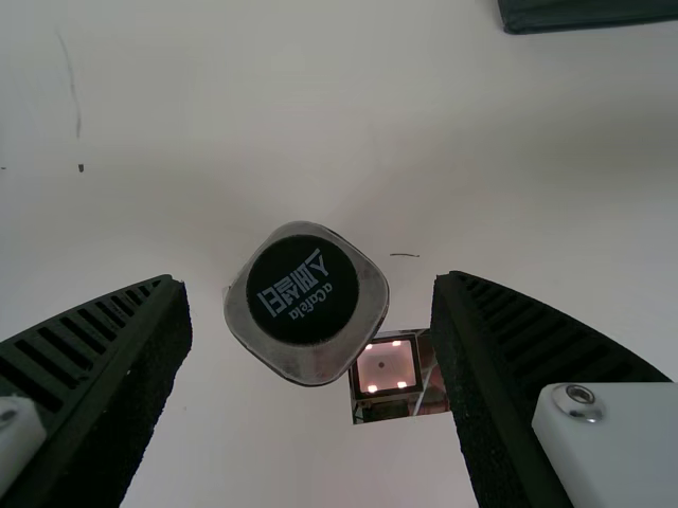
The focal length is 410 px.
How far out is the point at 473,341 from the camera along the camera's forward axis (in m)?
0.091

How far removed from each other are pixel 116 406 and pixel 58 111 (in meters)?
0.336

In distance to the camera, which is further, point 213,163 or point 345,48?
point 345,48

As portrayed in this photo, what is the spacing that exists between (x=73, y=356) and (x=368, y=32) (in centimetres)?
34.5

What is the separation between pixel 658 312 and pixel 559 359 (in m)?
0.305

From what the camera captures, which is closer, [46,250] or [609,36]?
[46,250]

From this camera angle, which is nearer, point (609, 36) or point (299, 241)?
point (299, 241)

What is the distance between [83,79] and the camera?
33.0cm

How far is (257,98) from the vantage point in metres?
0.333

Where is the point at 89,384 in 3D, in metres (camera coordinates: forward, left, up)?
(0.076, 0.046, -0.026)

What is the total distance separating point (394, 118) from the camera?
1.100ft

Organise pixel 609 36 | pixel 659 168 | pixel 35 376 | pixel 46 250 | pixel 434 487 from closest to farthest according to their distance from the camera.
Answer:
pixel 35 376, pixel 434 487, pixel 46 250, pixel 659 168, pixel 609 36

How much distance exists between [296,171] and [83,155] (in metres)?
0.166

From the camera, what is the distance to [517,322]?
0.312 feet

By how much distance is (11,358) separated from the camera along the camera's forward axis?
0.079m

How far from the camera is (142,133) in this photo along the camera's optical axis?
0.323 meters

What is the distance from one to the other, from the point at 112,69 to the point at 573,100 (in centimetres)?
38.3

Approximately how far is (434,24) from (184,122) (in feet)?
0.745

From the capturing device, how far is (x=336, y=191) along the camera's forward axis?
0.321 m

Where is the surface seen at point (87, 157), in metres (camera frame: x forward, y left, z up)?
(0.318, 0.195, 0.070)

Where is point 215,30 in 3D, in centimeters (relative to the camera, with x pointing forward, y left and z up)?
(34.4, 10.4, 18.3)

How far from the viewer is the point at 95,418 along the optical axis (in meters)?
0.069

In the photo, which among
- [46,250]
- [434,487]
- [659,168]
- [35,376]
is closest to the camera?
[35,376]
